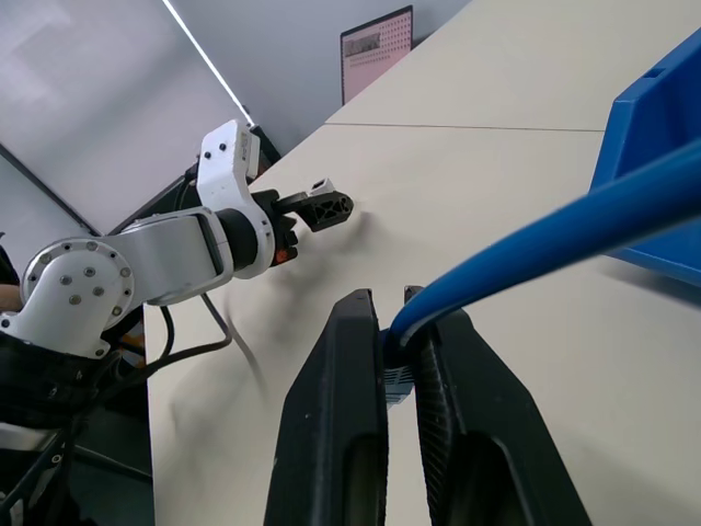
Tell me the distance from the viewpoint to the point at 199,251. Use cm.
The camera is 28.7 centimeters from the point at 199,251.
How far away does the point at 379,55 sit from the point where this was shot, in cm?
Approximately 111.2 centimeters.
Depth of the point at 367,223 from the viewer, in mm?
It's about 399 millimeters away.
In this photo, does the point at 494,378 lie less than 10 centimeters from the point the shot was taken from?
Yes.
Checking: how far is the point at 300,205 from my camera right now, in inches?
Somewhere near 14.3 inches.
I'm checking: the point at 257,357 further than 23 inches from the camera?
No.
